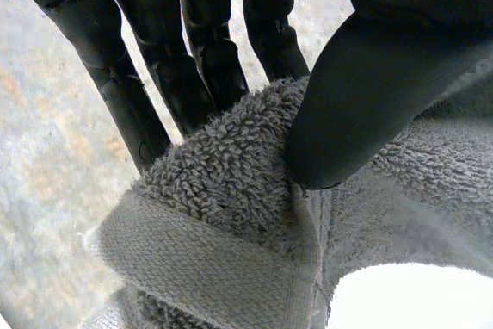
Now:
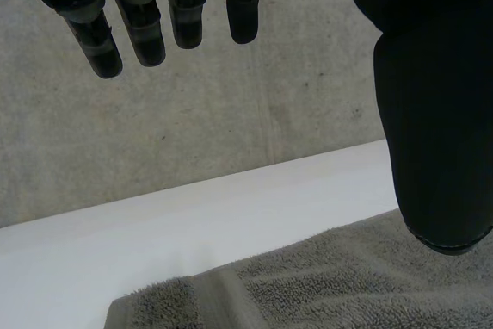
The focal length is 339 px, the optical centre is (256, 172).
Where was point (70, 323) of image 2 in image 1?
out of view
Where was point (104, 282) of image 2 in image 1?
out of view
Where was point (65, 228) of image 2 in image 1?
out of view
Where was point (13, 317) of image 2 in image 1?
out of view
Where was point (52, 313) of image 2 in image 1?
out of view
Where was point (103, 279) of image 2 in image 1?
out of view
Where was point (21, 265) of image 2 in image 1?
out of view
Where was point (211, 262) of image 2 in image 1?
out of view
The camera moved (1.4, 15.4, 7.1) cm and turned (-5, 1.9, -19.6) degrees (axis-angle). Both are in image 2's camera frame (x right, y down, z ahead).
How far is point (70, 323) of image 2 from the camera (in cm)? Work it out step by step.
In image 1: out of view, so can't triangulate
Estimated depth ≈ 28.6 cm
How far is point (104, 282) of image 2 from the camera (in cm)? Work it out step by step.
In image 1: out of view, so can't triangulate
Estimated depth ≈ 34.7 cm
